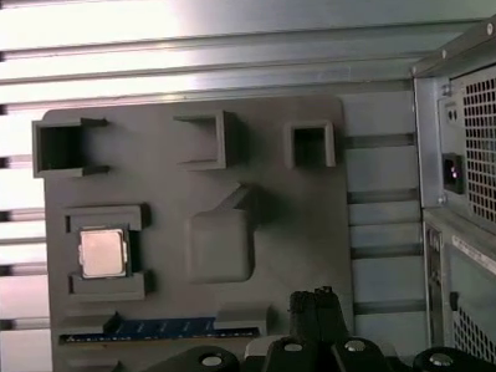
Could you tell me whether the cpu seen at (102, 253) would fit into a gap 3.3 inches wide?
yes

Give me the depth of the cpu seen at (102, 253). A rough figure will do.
approx. 13 inches

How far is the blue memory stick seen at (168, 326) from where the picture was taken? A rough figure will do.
approx. 13 inches

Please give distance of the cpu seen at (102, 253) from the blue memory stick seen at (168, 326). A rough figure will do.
approx. 3 inches

